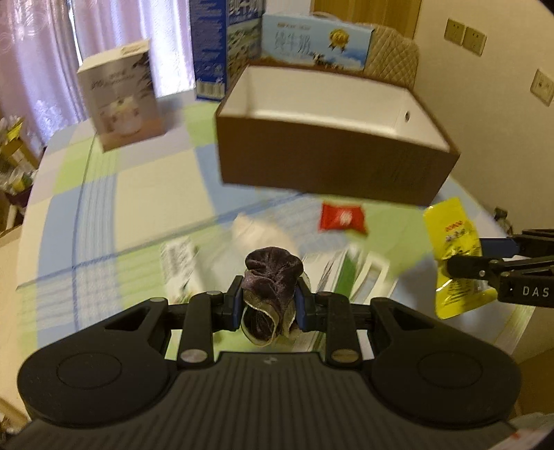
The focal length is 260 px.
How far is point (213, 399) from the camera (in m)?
0.04
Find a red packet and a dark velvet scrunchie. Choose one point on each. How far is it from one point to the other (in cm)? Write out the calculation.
Red packet: at (342, 217), depth ≈ 32.7 cm
Dark velvet scrunchie: at (272, 273), depth ≈ 14.1 cm
Offset in the image plane ≈ 9.8 cm
Depth offset = 32.7 - 14.1 = 18.6 cm
Total distance = sqrt(offset in the image plane^2 + depth offset^2) = sqrt(9.8^2 + 18.6^2) = 21.0 cm
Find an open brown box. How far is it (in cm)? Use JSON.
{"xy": [332, 170], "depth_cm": 33.6}
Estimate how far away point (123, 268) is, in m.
0.28
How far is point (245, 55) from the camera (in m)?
0.53
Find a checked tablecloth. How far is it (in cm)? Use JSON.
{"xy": [145, 193], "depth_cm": 36.1}
